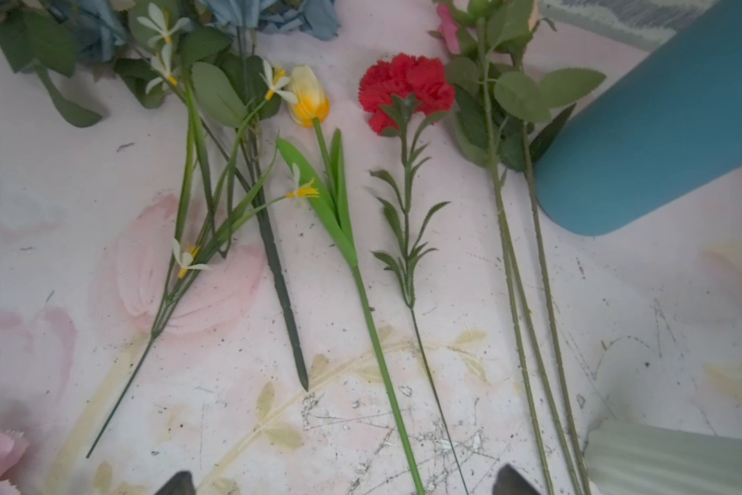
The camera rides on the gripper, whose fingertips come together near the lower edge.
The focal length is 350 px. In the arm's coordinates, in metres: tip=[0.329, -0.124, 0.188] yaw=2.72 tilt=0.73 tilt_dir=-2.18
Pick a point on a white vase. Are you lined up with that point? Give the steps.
White vase: at (718, 489)
Spot straight below the gripper: (308, 424)
Offset right in the image ≈ 0.236 m
Offset up in the image ≈ -0.031 m
Image right, in the arm's axes = (cos(yaw), sin(yaw)) = (cos(2.72), sin(2.72)) = (-0.912, 0.409)
Image up, in the arm's axes = (-sin(yaw), cos(yaw)) = (-0.409, -0.912)
Move = offset right × image right + offset up × image up = 0.236 × (-0.912, 0.409) + (-0.031) × (-0.409, -0.912) = (-0.203, 0.125) m
Target = tip + move = (0.329, -0.124) + (-0.203, 0.125) = (0.126, 0.001) m
Length of the move = √((-0.203)² + 0.125²) = 0.238 m
Lined up (within 0.02 m)? 0.238 ≥ 0.02, so no
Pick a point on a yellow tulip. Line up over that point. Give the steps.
Yellow tulip: at (311, 107)
Spot straight below the gripper: (308, 424)
Offset right in the image ≈ -0.003 m
Offset up in the image ≈ 0.228 m
Image right, in the arm's axes = (cos(yaw), sin(yaw)) = (cos(2.72), sin(2.72)) = (-0.912, 0.409)
Image up, in the arm's axes = (-sin(yaw), cos(yaw)) = (-0.409, -0.912)
Move = offset right × image right + offset up × image up = -0.003 × (-0.912, 0.409) + 0.228 × (-0.409, -0.912) = (-0.091, -0.209) m
Target = tip + move = (0.329, -0.124) + (-0.091, -0.209) = (0.238, -0.333) m
Length of the move = √((-0.091)² + (-0.209)²) = 0.228 m
Lined up already (within 0.02 m)? 0.228 ≥ 0.02, so no
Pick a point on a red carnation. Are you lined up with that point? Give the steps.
Red carnation: at (416, 74)
Spot straight below the gripper: (308, 424)
Offset right in the image ≈ 0.073 m
Offset up in the image ≈ 0.239 m
Image right, in the arm's axes = (cos(yaw), sin(yaw)) = (cos(2.72), sin(2.72)) = (-0.912, 0.409)
Image up, in the arm's axes = (-sin(yaw), cos(yaw)) = (-0.409, -0.912)
Move = offset right × image right + offset up × image up = 0.073 × (-0.912, 0.409) + 0.239 × (-0.409, -0.912) = (-0.164, -0.188) m
Target = tip + move = (0.329, -0.124) + (-0.164, -0.188) = (0.165, -0.312) m
Length of the move = √((-0.164)² + (-0.188)²) = 0.249 m
Lined up (within 0.02 m)? 0.249 ≥ 0.02, so no
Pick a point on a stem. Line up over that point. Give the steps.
Stem: at (367, 311)
Spot straight below the gripper: (308, 424)
Offset right in the image ≈ 0.045 m
Offset up in the image ≈ 0.080 m
Image right, in the arm's axes = (cos(yaw), sin(yaw)) = (cos(2.72), sin(2.72)) = (-0.912, 0.409)
Image up, in the arm's axes = (-sin(yaw), cos(yaw)) = (-0.409, -0.912)
Move = offset right × image right + offset up × image up = 0.045 × (-0.912, 0.409) + 0.080 × (-0.409, -0.912) = (-0.074, -0.055) m
Target = tip + move = (0.329, -0.124) + (-0.074, -0.055) = (0.255, -0.179) m
Length of the move = √((-0.074)² + (-0.055)²) = 0.092 m
Lined up already (within 0.02 m)? 0.092 ≥ 0.02, so no
